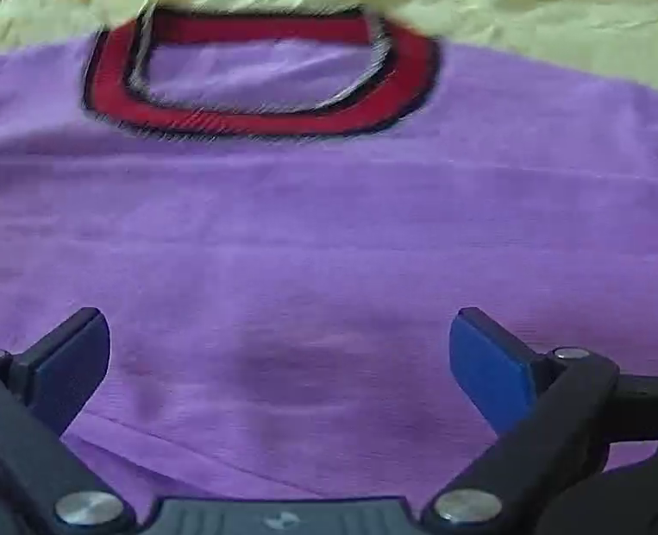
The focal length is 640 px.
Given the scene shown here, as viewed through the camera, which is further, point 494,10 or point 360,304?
point 494,10

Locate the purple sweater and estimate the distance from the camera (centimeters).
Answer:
[289, 246], 21.3 centimeters

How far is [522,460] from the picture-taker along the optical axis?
70mm

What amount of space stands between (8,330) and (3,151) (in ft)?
0.360

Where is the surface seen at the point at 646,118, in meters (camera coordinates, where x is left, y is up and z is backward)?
(-0.134, 0.058, -0.243)

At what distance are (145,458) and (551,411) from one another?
0.119 meters

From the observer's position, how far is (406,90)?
270 millimetres

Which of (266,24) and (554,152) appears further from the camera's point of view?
(266,24)

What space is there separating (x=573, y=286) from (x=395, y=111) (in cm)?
11.1

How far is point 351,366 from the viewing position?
0.587 ft

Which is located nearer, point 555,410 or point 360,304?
point 555,410

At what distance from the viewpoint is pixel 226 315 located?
0.195m

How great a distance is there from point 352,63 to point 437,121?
0.193 feet

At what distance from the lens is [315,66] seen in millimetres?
286

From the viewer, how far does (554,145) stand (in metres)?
0.236

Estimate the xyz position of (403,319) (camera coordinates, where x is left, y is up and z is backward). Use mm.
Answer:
(-22, -15, -188)

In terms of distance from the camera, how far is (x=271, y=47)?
0.998 ft

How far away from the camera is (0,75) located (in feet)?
1.040
